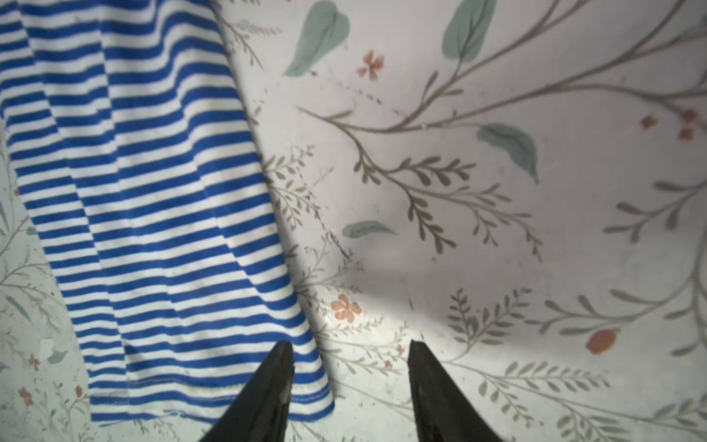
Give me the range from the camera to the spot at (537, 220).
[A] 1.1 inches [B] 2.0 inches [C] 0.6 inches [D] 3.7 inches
D

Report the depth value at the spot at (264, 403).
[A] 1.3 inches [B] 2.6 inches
B

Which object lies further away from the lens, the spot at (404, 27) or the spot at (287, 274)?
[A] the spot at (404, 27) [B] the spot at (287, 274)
B

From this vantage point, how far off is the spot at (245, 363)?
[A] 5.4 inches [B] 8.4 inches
A

